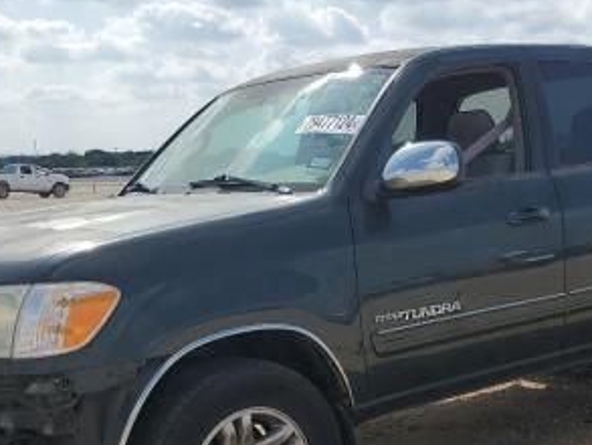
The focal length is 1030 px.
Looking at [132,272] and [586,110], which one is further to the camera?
[586,110]

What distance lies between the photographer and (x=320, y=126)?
448 cm

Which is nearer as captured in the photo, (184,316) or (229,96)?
(184,316)

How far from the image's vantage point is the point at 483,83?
494 centimetres

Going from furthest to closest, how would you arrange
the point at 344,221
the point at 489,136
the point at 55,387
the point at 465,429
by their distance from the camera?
1. the point at 465,429
2. the point at 489,136
3. the point at 344,221
4. the point at 55,387

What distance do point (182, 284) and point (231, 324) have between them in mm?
235

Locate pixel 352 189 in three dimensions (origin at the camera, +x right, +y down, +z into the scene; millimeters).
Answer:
(227, -132, 4113)

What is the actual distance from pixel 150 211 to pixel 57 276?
0.76 m

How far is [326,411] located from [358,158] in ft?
3.41

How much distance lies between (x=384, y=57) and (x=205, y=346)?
176cm

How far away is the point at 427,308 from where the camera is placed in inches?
166

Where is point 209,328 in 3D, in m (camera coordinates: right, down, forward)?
(-0.31, 0.38, 3.65)

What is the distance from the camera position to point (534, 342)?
184 inches

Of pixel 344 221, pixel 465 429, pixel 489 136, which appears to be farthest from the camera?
pixel 465 429

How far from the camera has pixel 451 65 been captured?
4690mm

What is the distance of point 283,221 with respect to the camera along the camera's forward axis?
3907mm

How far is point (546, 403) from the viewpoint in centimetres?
620

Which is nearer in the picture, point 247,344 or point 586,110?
point 247,344

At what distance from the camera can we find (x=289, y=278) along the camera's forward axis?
3839 millimetres

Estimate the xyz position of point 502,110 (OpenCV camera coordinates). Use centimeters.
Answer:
(98, -53, 491)

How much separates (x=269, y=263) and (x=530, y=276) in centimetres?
140

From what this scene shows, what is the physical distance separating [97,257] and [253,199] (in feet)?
2.76

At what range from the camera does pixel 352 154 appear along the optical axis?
4.20m
